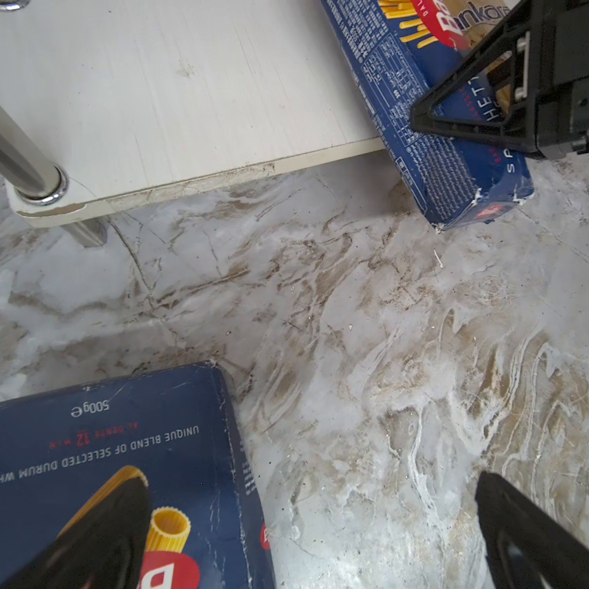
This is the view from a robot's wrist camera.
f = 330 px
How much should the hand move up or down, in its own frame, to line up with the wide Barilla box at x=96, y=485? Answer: Down 0.064 meters
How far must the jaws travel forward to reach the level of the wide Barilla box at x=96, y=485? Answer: Around 0.049 meters
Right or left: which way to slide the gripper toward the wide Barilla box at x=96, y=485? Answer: Left
